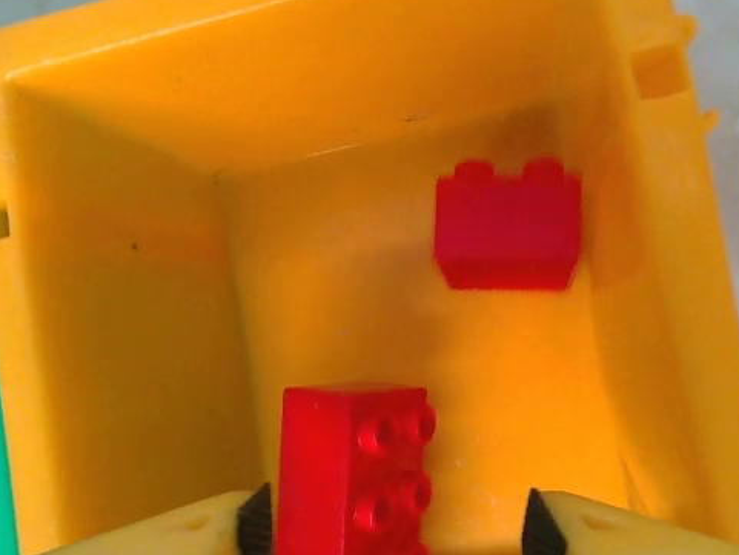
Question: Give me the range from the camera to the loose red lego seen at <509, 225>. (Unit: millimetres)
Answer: 123

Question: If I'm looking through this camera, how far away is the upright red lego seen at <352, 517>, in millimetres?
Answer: 114

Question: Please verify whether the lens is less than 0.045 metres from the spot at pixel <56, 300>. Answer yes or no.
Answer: no

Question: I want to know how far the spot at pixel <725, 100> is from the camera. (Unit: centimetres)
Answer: 15.1

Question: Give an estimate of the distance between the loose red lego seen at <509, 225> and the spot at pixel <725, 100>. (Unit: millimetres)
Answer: 77

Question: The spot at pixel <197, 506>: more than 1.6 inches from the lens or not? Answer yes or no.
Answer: yes

